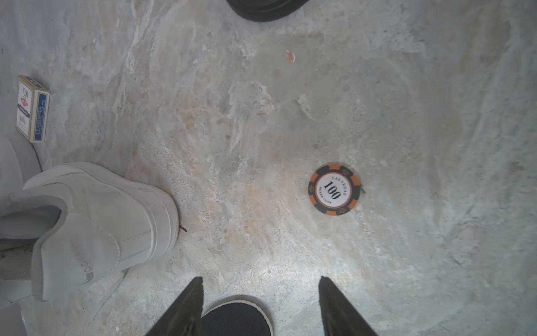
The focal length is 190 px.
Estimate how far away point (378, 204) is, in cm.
14.7
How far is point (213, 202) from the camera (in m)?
0.21
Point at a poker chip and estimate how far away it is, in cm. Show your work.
Location: (334, 189)
Edge pixels: (324, 213), (344, 166)
Apparent span = sqrt((344 - 324)^2 + (213 - 166)^2) = 51 px
True span ≈ 4.1 cm
Depth = focal length * true span / apparent span = 190 * 4.1 / 51 = 15.3 cm
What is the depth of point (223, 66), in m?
0.19
